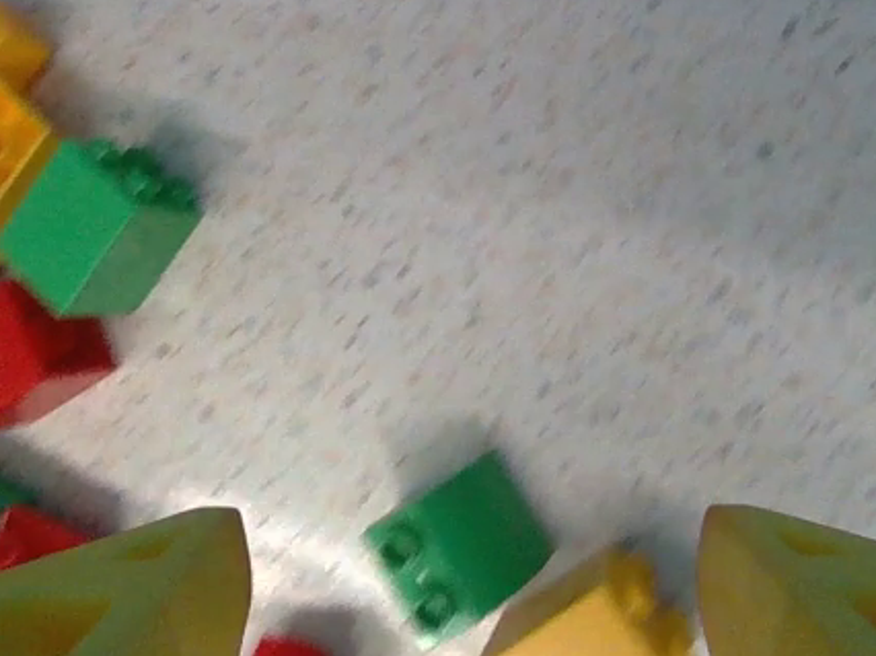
> If you convert top-origin pixel y to y-up coordinates using y' = height - y, which has the larger y', the green lego seen at (x=467, y=543) or the green brick seen at (x=97, y=229)?
(A) the green brick
(B) the green lego
(A)
> If I poke the right side of the green lego seen at (x=467, y=543), as seen in the image, does it move closer to the green brick seen at (x=97, y=229)?
(A) yes
(B) no
(A)
> Which image half, right or left, should the arm drop a lid in so it is on the other side from the green brick seen at (x=97, y=229)?
(A) right
(B) left
(A)
